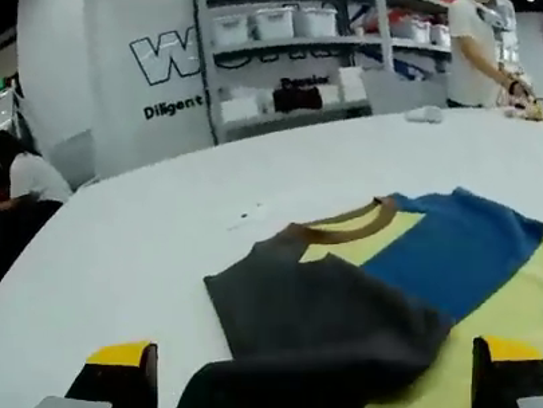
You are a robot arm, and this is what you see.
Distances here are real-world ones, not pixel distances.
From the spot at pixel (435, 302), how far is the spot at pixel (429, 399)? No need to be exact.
I'd say 3 inches.
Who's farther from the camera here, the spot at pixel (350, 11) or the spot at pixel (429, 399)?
The spot at pixel (350, 11) is the farther one.
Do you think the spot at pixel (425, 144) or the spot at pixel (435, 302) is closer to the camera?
The nearer one is the spot at pixel (435, 302).
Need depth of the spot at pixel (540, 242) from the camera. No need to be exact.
Maybe 8 inches.
